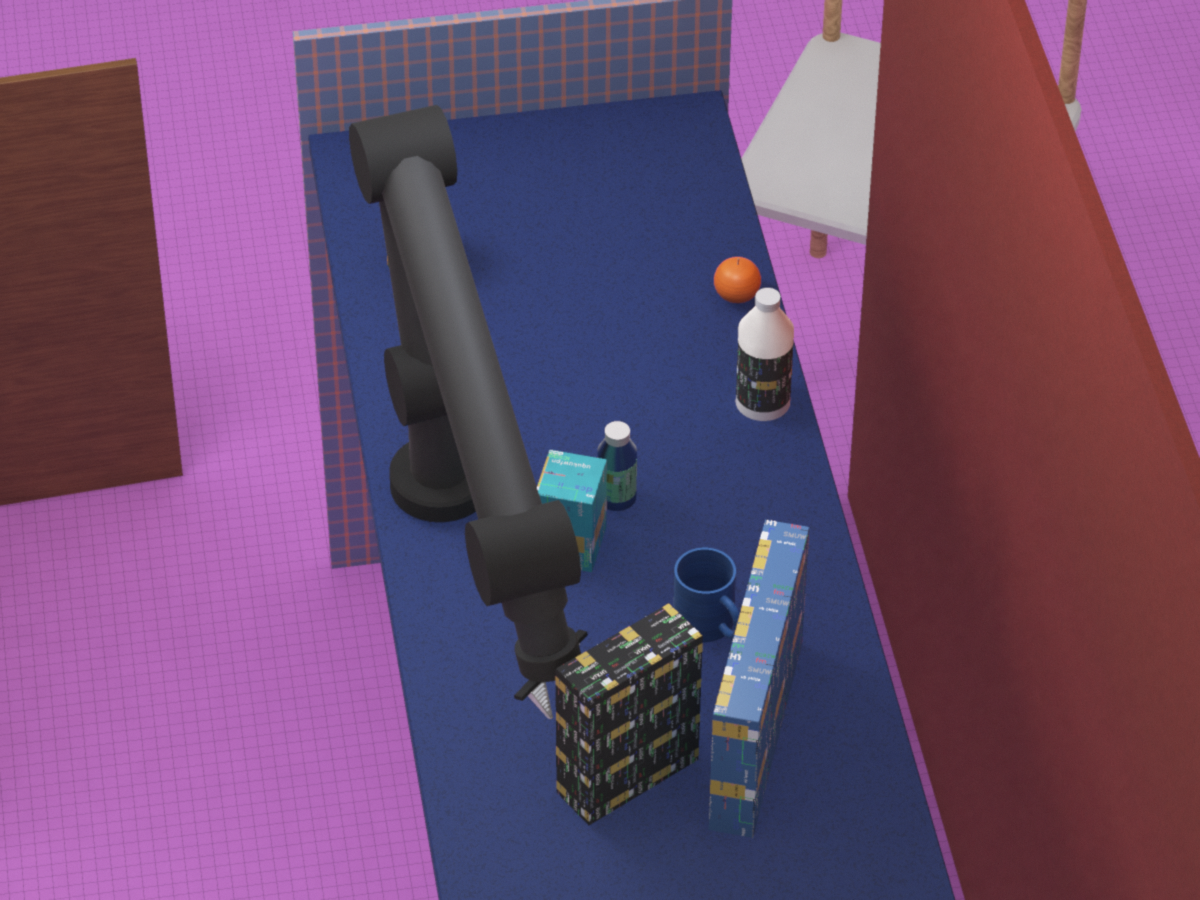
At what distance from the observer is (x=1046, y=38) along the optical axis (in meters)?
6.61

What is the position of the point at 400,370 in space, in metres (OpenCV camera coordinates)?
(-0.235, -0.094, 4.485)

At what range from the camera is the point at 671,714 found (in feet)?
14.05

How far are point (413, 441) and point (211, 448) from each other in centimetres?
139.1

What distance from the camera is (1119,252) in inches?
163.52

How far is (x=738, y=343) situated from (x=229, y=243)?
174.5 centimetres

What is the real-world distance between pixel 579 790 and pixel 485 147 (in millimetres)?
1145

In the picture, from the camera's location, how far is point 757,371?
15.405 ft

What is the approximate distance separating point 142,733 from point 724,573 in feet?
4.38

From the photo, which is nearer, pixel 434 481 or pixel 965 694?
pixel 434 481

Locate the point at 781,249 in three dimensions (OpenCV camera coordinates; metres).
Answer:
(0.297, -0.328, 6.242)

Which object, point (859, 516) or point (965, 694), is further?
point (859, 516)

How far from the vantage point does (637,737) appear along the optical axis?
4265 millimetres

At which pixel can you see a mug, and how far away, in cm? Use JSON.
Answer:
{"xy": [707, 592], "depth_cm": 444.2}

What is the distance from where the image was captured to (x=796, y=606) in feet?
14.29

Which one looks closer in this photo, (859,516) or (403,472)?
(403,472)

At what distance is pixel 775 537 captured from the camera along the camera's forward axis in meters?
4.34

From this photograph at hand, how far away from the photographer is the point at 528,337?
4.86 m

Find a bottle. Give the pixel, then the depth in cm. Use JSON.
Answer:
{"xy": [764, 359], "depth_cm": 467.8}
